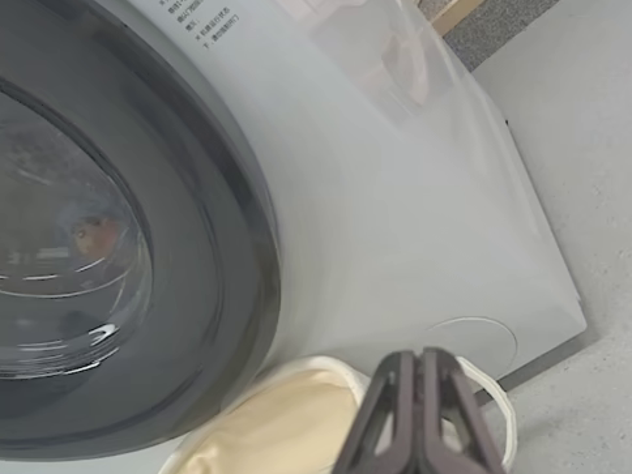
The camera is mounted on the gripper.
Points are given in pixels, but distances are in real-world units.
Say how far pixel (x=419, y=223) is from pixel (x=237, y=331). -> 163mm
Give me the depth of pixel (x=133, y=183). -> 448mm
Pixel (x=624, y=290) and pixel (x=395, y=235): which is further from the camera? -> pixel (x=624, y=290)
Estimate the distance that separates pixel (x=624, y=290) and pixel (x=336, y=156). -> 343mm
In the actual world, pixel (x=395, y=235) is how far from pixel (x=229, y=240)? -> 126mm
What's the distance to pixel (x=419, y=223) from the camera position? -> 489mm
